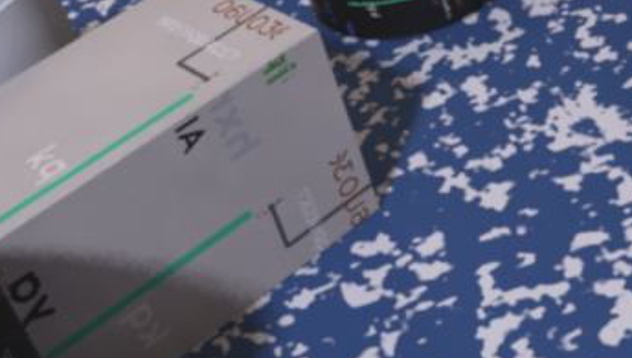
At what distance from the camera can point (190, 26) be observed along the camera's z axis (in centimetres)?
42.6

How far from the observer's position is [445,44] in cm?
51.2

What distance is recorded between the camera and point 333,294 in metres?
0.420

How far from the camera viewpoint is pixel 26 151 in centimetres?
39.5

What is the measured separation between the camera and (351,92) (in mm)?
505

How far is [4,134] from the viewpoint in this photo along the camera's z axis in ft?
1.332
